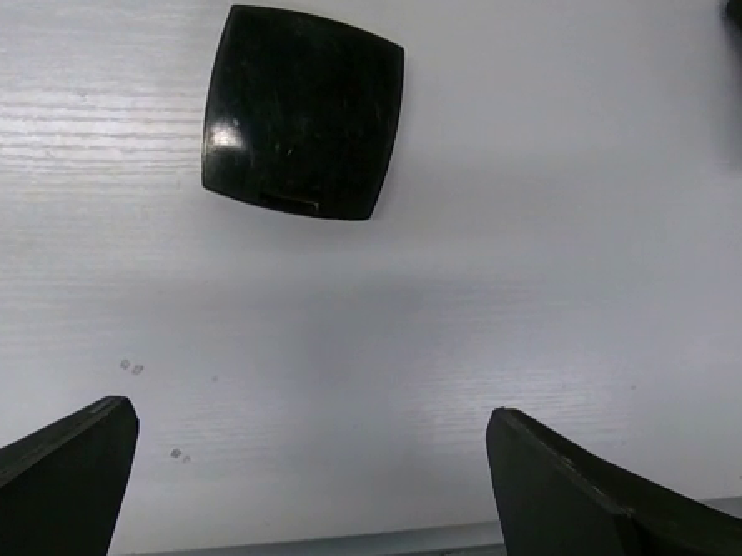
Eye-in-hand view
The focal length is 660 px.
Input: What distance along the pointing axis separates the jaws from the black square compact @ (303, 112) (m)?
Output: Approx. 0.122 metres
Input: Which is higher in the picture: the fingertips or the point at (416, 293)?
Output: The point at (416, 293)
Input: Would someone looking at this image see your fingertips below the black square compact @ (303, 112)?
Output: Yes
